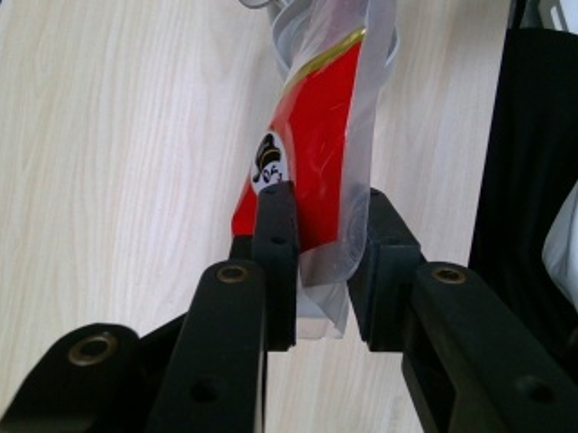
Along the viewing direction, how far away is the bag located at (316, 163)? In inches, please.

The bag located at (316, 163) sits about 4.1 in away.

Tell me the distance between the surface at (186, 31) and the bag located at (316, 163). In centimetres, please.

About 33.2 cm.

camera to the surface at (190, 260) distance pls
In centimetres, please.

Close to 36.3 cm.

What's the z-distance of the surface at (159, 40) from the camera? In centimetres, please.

Depth: 37.7 cm.

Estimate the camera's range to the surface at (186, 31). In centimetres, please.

37.4 cm from the camera.

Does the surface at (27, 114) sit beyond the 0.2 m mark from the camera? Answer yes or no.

yes

